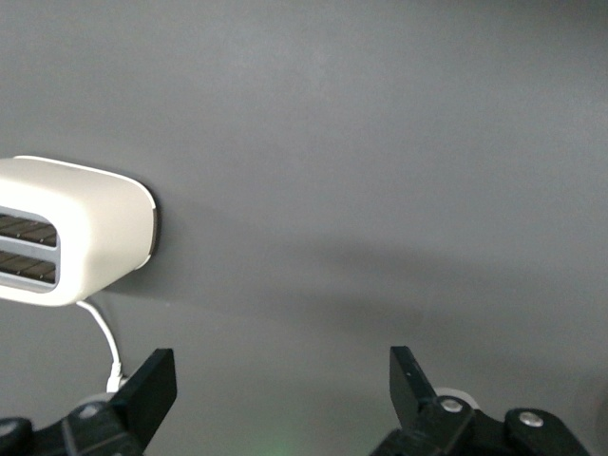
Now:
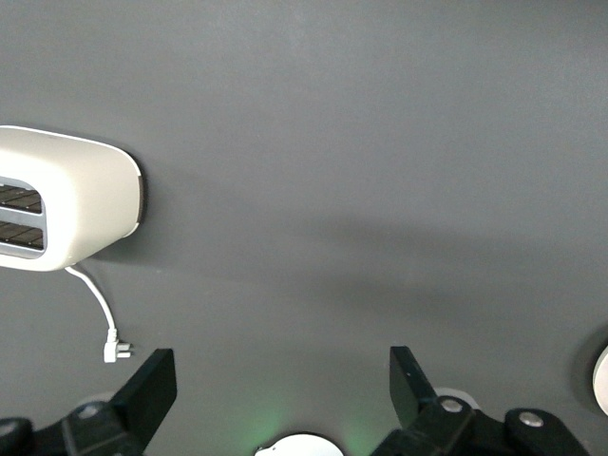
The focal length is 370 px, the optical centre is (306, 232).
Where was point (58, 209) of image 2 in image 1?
[72, 242]
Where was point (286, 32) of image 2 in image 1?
[306, 72]
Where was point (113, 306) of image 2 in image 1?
[119, 340]
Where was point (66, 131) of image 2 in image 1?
[84, 162]
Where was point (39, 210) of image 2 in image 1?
[54, 243]
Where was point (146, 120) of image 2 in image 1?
[164, 153]
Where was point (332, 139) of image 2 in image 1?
[349, 176]
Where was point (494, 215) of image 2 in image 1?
[513, 255]
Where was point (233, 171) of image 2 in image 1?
[248, 205]
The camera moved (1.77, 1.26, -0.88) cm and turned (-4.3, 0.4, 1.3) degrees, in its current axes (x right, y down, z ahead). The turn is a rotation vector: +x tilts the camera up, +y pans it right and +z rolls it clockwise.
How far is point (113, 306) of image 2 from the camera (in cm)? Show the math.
In image 1: (119, 340)
Lens distortion: small
Corrected for the turn = (119, 340) rotated by (4.3, -0.4, -1.3) degrees = (122, 315)
Shift in x = 122 - 113 = 9 px, too small to triangulate
Depth ≈ 59.4 cm
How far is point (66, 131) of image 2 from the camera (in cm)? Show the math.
In image 1: (84, 162)
Lens distortion: small
Corrected for the turn = (84, 162) rotated by (4.3, -0.4, -1.3) degrees = (75, 138)
Shift in x = 75 - 66 = 9 px, too small to triangulate
Depth ≈ 51.4 cm
